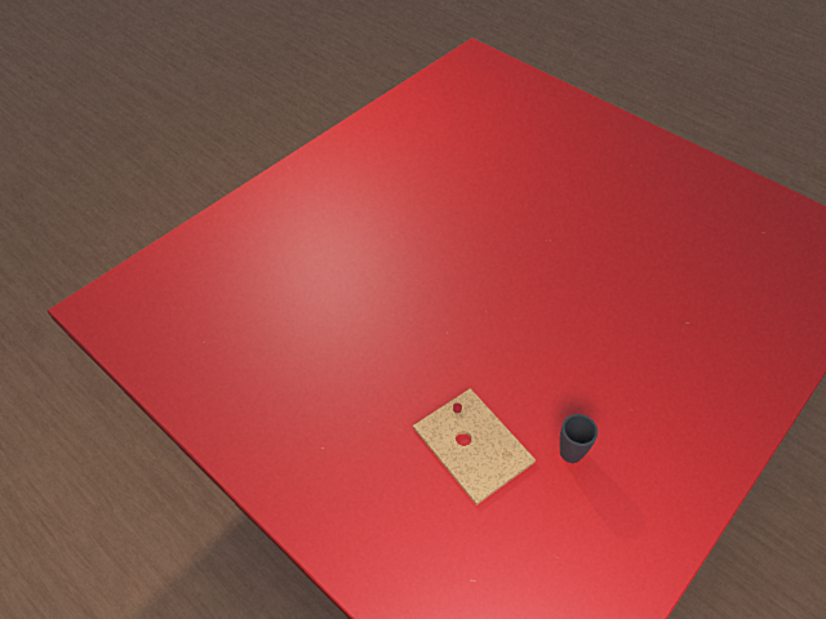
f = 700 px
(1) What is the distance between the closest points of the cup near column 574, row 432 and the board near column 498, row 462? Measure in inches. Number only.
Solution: 1.4
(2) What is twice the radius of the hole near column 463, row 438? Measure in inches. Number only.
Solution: 0.9
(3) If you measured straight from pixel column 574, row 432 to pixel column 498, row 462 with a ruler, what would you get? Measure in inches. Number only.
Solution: 4.5
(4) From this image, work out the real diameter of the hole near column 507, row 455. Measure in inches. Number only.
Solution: 0.6
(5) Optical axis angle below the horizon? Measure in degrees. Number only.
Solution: 52
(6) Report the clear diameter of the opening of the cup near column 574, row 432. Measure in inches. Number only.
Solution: 1.6
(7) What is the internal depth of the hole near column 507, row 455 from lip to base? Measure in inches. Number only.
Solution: 0.2
